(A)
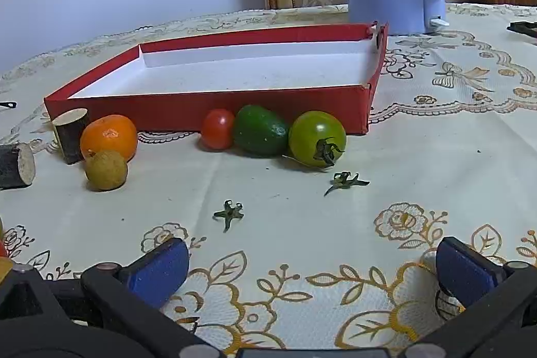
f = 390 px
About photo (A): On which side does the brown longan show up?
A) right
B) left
B
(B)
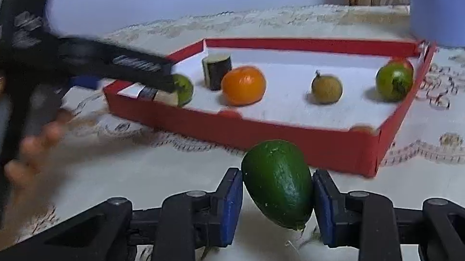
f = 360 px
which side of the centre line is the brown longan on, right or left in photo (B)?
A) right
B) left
A
